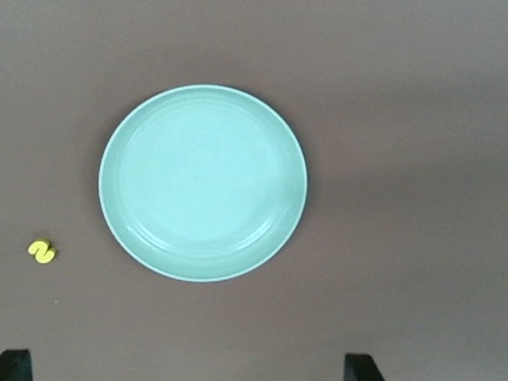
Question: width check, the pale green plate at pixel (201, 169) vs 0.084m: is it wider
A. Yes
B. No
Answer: A.

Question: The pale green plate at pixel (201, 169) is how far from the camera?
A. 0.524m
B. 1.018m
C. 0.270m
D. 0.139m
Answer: A.

